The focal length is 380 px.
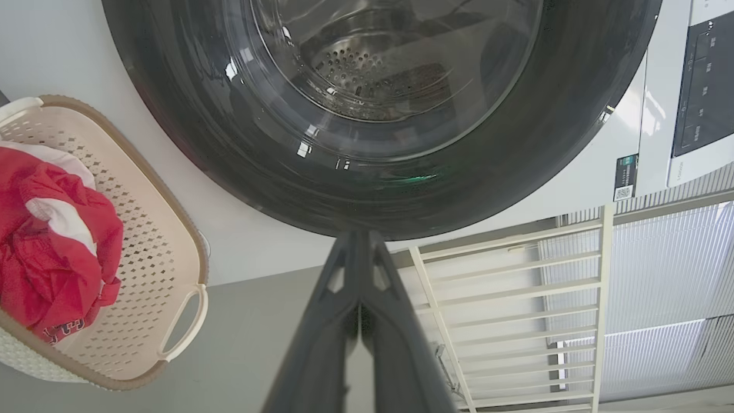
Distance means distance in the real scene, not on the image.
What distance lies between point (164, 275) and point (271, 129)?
0.862 feet

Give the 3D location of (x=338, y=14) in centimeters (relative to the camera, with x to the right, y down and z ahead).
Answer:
(-3.1, -21.2, 41.3)

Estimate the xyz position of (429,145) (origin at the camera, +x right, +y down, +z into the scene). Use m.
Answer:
(0.078, -0.074, 0.463)

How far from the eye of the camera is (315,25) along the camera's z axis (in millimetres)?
420

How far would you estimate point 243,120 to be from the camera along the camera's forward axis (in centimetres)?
43.3

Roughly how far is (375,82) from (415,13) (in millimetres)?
87

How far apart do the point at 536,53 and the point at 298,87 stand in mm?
263

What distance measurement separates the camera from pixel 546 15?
350 millimetres

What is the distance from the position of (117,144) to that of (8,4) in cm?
17.4

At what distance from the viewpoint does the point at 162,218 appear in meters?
0.490

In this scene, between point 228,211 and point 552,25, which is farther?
point 228,211

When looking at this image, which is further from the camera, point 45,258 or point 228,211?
point 228,211

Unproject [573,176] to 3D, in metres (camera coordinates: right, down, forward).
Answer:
(0.252, -0.036, 0.457)

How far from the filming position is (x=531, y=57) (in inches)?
14.84

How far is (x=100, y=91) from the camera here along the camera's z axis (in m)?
0.409

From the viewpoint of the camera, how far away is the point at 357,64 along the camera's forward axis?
1.446ft

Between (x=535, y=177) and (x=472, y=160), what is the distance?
70 mm

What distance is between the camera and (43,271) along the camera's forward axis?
0.350m

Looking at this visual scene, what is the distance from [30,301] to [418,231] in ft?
1.353

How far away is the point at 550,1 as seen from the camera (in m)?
0.342
